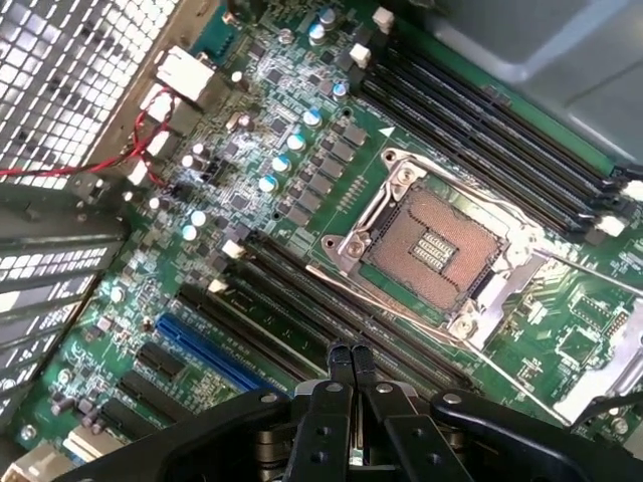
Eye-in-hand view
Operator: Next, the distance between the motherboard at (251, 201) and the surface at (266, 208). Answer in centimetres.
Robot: I get 0.9 centimetres.
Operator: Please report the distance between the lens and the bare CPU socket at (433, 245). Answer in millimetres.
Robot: Estimated at 209 millimetres.
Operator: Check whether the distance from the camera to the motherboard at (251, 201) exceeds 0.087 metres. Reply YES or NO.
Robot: YES.
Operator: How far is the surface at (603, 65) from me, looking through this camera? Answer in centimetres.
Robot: Its depth is about 15.2 centimetres.
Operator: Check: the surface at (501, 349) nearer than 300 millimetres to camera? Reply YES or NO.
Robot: YES.
